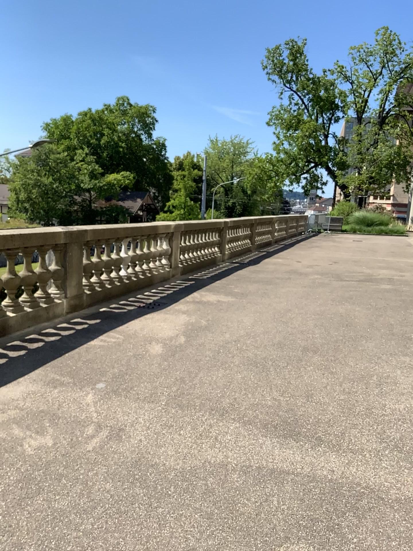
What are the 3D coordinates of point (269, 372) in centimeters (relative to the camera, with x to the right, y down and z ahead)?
(56, 91, 407)

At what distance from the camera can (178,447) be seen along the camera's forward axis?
279 cm

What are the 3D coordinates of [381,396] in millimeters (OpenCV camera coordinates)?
(1375, 994, 3609)

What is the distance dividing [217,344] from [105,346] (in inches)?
45.2

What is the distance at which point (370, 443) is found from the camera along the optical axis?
115 inches

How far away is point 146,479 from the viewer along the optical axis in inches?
96.7

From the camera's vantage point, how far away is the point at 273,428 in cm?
308

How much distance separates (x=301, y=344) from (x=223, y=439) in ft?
7.02

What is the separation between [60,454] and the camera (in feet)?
8.69

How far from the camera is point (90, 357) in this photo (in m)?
4.28

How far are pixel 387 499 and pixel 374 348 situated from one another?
2433 mm

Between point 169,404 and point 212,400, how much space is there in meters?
0.34

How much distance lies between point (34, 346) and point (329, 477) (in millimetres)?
3284

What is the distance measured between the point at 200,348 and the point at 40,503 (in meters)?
2.56

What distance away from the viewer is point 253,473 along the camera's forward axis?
2555 millimetres

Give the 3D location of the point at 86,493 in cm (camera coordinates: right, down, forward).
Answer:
(-61, 113, 233)

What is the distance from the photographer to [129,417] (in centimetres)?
313

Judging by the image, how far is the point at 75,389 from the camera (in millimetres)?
3541
